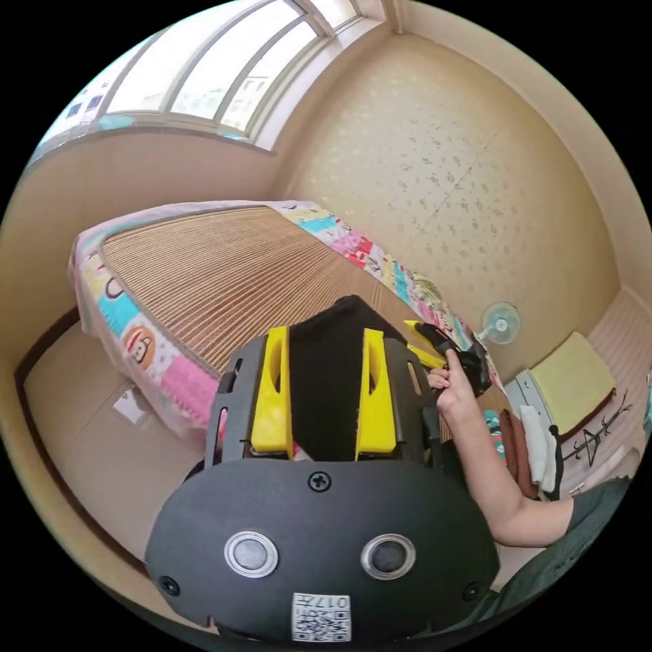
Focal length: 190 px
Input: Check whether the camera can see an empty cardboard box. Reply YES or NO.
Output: NO
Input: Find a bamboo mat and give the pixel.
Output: [224, 272]
